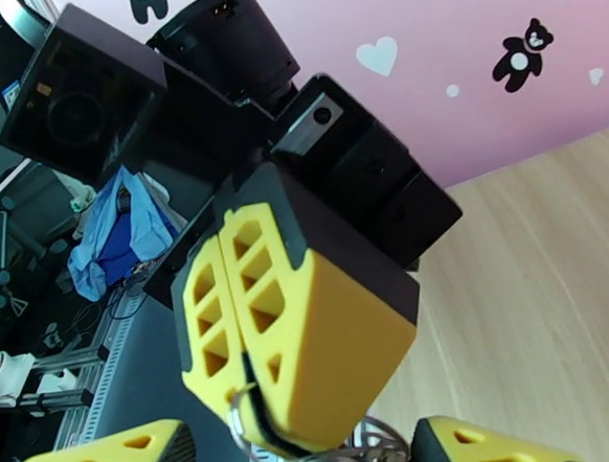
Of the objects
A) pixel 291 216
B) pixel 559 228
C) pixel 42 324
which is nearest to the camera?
pixel 291 216

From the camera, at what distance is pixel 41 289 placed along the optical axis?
254.2 cm

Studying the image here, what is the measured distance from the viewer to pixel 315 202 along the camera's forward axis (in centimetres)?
11.8

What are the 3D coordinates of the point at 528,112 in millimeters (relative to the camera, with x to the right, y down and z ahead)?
(426, -222, 727)

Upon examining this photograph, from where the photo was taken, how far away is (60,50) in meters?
0.096

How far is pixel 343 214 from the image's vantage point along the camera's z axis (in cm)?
14.2

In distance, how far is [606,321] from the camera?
417mm

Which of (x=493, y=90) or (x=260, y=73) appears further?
(x=493, y=90)

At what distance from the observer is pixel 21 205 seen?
2700 millimetres

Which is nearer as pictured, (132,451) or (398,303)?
(132,451)

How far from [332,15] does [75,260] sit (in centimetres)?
78.8

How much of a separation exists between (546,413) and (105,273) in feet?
3.078

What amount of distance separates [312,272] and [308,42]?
0.671 metres

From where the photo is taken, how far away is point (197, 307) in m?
0.114

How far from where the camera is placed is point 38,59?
9.4 centimetres

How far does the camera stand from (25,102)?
9.9 centimetres

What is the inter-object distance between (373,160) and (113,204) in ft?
3.348

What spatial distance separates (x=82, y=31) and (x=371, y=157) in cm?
9.5

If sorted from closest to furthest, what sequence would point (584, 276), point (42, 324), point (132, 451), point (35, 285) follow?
1. point (132, 451)
2. point (584, 276)
3. point (42, 324)
4. point (35, 285)

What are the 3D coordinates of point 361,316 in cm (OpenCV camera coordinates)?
(1.2, 1.8, 9.1)

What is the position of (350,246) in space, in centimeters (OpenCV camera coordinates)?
(1.1, 0.4, 11.0)

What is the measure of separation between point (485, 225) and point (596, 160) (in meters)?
0.250

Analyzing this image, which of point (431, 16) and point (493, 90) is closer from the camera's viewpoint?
point (431, 16)
